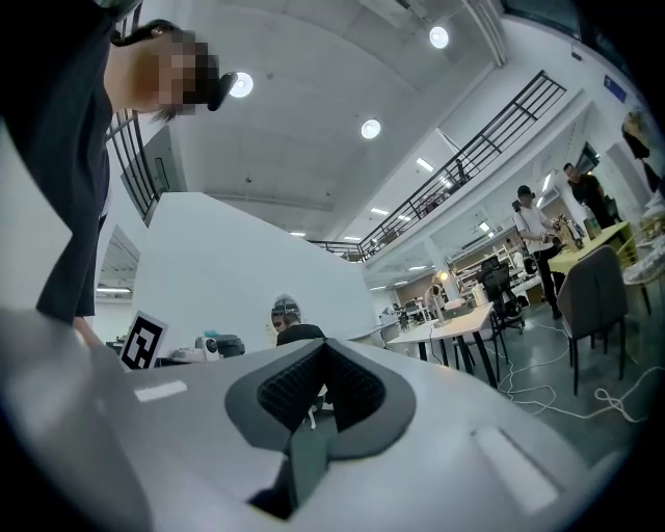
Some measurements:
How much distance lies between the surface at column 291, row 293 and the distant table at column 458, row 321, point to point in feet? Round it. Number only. 7
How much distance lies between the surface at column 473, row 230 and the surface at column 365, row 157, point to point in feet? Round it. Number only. 14
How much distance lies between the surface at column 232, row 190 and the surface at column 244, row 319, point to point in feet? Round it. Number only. 17
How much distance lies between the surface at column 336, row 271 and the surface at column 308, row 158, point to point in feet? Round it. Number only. 13
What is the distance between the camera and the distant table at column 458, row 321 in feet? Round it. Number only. 3
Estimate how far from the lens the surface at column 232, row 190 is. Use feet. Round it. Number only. 16
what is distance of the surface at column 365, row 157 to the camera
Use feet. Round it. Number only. 16
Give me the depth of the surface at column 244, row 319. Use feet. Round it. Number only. 6
